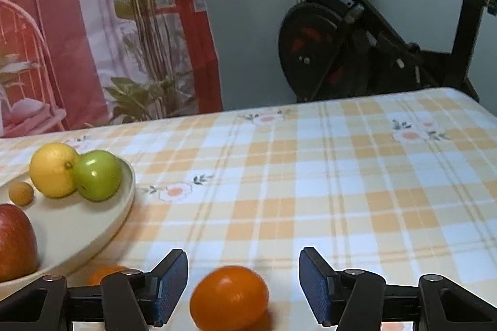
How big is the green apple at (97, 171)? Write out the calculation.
True size ≈ 4.7 cm
Endpoints: (93, 150), (104, 201)
Apparent size = √((104 - 93)² + (201 - 150)²) = 52 px
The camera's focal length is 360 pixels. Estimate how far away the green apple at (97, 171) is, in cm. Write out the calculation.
Distance from the camera = focal length × true size / apparent size = 360 × 4.7 / 52 = 32.5 cm
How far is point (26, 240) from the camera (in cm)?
21.9
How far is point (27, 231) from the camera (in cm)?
22.4
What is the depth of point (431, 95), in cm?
43.9
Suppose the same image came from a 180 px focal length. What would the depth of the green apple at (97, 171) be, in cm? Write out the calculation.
Distance from the camera = focal length × true size / apparent size = 180 × 4.7 / 52 = 16.3 cm
